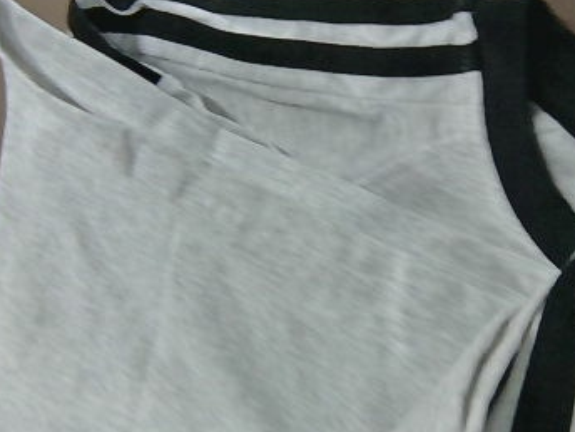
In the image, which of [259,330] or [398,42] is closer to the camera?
[398,42]

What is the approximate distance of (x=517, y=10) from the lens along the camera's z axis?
0.265 meters

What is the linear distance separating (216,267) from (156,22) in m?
0.105

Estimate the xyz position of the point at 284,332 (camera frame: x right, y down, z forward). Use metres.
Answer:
(-0.001, 0.048, 0.325)

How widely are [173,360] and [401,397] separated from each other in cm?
10.8

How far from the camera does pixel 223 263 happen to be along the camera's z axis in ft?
1.093

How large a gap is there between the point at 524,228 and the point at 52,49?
0.715ft

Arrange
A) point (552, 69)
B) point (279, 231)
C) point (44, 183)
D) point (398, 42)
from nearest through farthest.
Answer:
point (552, 69), point (398, 42), point (279, 231), point (44, 183)

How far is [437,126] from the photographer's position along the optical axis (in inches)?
11.19

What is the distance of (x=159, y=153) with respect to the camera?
338mm

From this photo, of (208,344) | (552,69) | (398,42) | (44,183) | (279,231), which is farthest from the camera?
(44,183)

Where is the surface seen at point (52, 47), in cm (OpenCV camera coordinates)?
(-10.2, -7.4, 35.2)

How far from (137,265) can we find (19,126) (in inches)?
3.38

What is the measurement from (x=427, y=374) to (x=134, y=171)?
0.498 feet

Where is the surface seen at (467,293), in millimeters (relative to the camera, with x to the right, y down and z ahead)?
(68, 30, 288)

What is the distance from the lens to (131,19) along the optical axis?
334 mm

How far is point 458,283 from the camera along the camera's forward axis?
0.948ft

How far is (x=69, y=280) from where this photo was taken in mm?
373

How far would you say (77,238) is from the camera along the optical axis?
0.367 metres

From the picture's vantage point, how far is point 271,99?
1.031ft

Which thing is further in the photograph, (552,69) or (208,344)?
(208,344)

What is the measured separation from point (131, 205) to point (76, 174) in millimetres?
31

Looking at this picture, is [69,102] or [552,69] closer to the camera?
[552,69]
